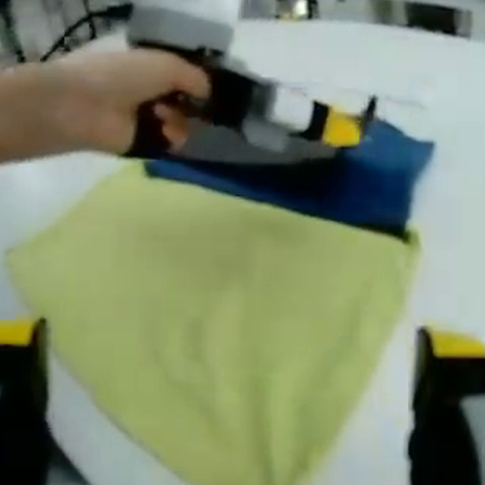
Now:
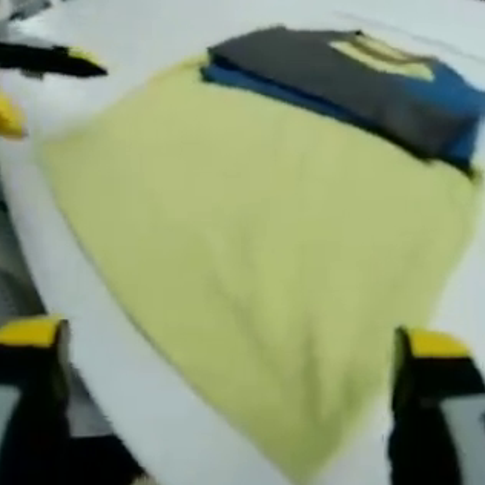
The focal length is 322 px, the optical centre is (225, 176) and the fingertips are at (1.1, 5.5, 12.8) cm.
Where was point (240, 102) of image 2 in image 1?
[183, 196]
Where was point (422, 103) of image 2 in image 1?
[357, 174]
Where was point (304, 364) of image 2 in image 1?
[258, 443]
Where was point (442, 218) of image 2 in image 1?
[376, 291]
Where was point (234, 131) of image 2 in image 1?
[178, 231]
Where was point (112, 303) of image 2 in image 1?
[90, 402]
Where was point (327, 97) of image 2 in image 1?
[265, 184]
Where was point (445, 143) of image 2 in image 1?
[380, 211]
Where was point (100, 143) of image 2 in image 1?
[61, 247]
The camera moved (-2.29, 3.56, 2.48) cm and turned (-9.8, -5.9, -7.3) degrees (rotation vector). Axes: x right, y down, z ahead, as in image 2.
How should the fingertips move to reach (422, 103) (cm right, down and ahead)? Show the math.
Match in image 1: (357, 174)
Lens distortion: too large to triangulate
Estimated depth ≈ 26.7 cm
Right of the camera ≈ 19.3 cm
Down from the camera ≈ -7.1 cm
From the fingertips = (right, down, depth) − fingertips = (19.3, -7.1, 26.7) − (1.1, 5.5, 12.8) = (18.2, -12.6, 13.9) cm
Between the fingers? no
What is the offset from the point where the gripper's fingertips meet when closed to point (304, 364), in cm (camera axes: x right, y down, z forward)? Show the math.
Match in image 1: (258, 443)
Lens distortion: too large to triangulate
Estimated depth ≈ 13.5 cm
Right of the camera ≈ 3.9 cm
Down from the camera ≈ 9.2 cm
From the fingertips = (right, down, depth) − fingertips = (3.9, 9.2, 13.5) − (1.1, 5.5, 12.8) = (2.8, 3.7, 0.7) cm
Between the fingers? no
